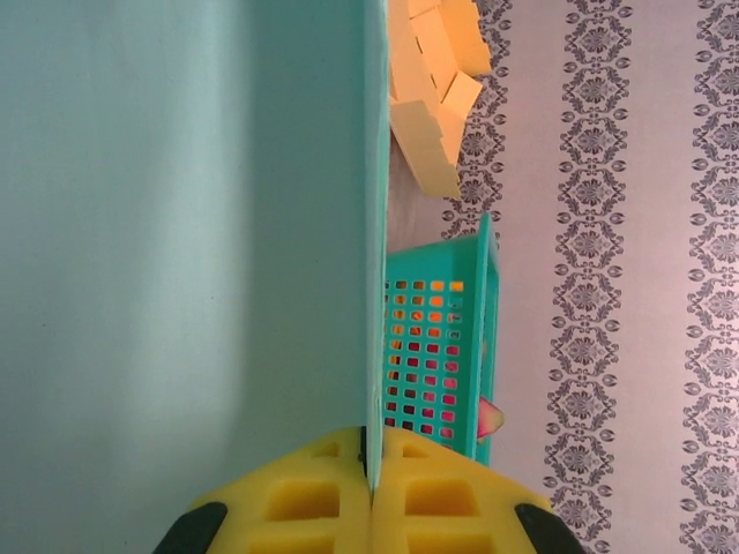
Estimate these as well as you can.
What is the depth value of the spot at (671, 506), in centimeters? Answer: about 46.8 cm
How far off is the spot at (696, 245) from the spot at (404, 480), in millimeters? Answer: about 538 mm
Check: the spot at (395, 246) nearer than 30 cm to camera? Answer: no
